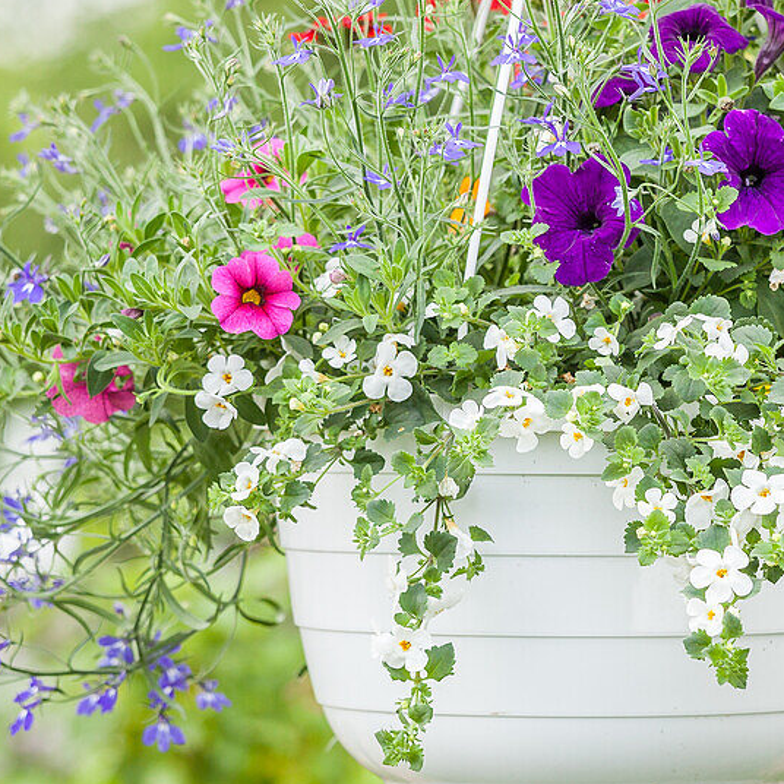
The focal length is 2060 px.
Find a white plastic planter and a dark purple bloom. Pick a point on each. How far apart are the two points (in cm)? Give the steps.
White plastic planter: at (577, 669), depth ≈ 94.7 cm
Dark purple bloom: at (581, 218), depth ≈ 94.7 cm
Difference in the image plane ≈ 20.7 cm
Depth difference = 94.7 − 94.7 = 0.0 cm
Straight-line distance = √(difference in the image plane² + depth difference²) = √(20.7² + 0.0²) = 20.7 cm
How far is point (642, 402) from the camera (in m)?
0.912
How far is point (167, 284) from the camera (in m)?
0.963
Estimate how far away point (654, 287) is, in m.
0.988
